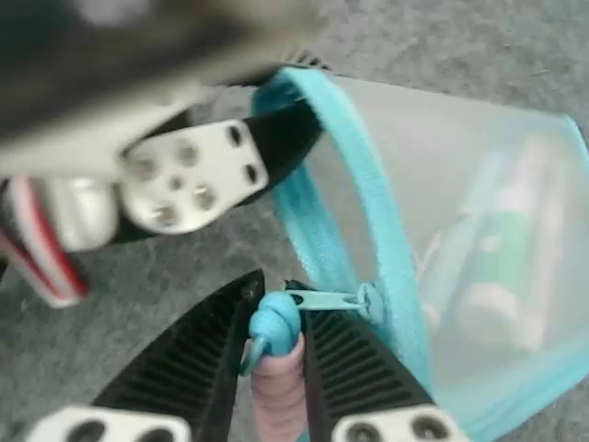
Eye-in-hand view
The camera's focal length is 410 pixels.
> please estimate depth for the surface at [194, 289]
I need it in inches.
~9 in.
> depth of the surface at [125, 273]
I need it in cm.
~23 cm.
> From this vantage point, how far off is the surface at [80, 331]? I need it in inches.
~9 in.
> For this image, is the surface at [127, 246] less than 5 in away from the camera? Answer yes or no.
No.
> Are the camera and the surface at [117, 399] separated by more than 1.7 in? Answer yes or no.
Yes.
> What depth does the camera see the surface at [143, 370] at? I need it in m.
~0.09 m.
